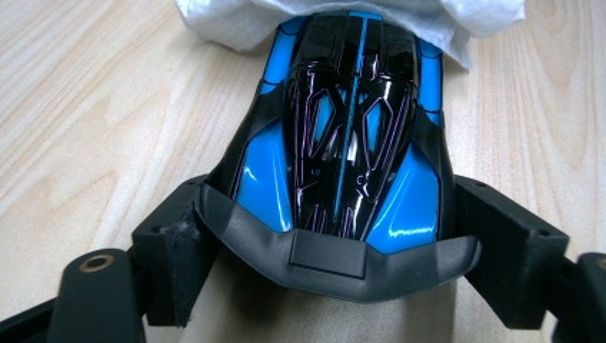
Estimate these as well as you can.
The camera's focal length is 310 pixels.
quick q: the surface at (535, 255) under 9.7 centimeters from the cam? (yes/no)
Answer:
yes
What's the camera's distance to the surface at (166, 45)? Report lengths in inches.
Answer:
It's 5.7 inches away.
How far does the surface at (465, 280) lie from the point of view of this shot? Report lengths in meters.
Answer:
Estimated at 0.099 meters.
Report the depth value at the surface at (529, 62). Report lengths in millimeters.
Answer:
The surface at (529, 62) sits about 146 millimeters away.
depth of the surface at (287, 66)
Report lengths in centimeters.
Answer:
9.3 centimeters, roughly.
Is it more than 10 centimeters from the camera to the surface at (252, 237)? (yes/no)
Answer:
no
